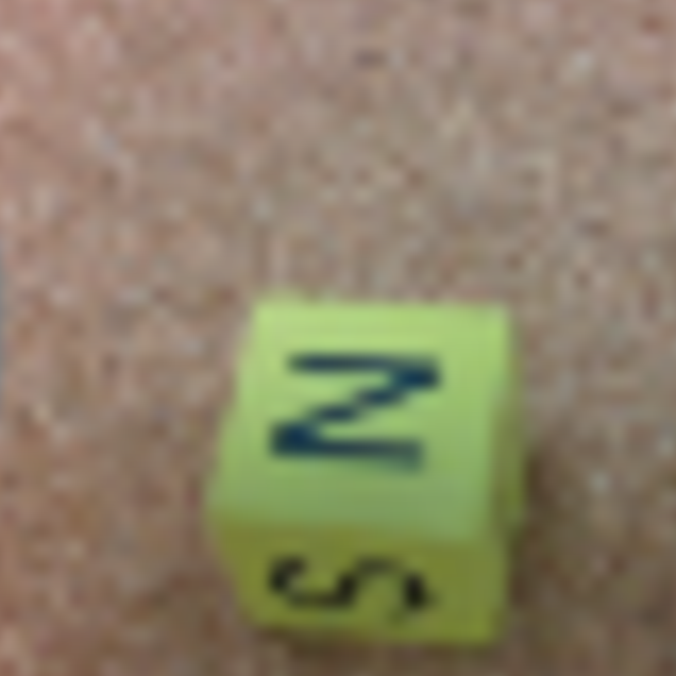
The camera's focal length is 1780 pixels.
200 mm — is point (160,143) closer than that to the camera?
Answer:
No.
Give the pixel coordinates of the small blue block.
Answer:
No small blue block in this image.
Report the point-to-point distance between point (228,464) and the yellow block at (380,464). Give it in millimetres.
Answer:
19 mm.
